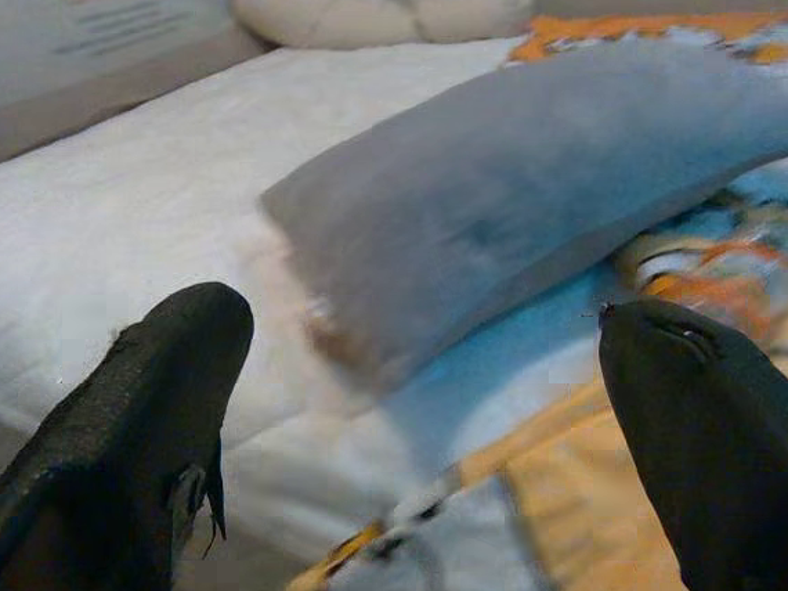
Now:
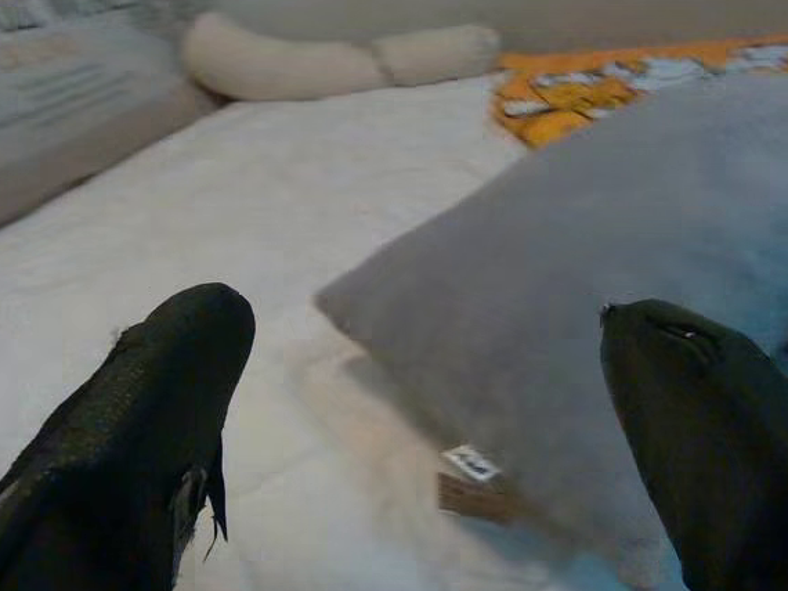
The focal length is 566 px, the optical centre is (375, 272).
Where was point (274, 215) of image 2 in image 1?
[276, 145]
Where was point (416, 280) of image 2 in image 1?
[312, 179]
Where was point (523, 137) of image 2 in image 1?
hidden
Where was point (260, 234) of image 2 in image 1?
[259, 160]
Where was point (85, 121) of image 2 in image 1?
[137, 54]
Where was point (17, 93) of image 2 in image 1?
[79, 24]
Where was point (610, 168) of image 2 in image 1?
[474, 101]
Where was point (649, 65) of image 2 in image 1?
[667, 35]
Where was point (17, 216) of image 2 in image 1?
[71, 132]
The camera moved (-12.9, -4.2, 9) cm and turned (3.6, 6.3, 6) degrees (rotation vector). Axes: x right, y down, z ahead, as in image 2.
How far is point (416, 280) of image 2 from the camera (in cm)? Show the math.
Same point in image 1: (312, 179)
Lens distortion: small
Without the rotation = (312, 179) rotated by (-3.6, -6.3, -6) degrees = (241, 224)
Disparity in x = 241 - 416 = -175 px
Pixels from centre = 241 - 375 = -134 px
Depth = (focal length * move right - pixels from centre * move ahead) / disparity = (566 * (-12.9) - (-134) * 9) / (-175) = (-7301.4 - (-1206)) / (-175) = -6095.4 / (-175) = 34.8 cm
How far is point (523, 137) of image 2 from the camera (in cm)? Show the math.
Same point in image 1: hidden, so can't triangulate
Depth: about 83.8 cm
